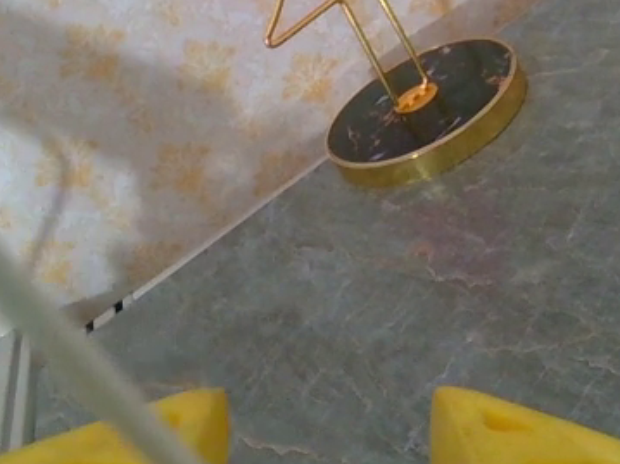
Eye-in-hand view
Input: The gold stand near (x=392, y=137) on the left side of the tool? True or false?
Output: false
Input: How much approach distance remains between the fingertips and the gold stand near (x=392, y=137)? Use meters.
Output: 0.37
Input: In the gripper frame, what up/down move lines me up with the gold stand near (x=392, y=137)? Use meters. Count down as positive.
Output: 0.12
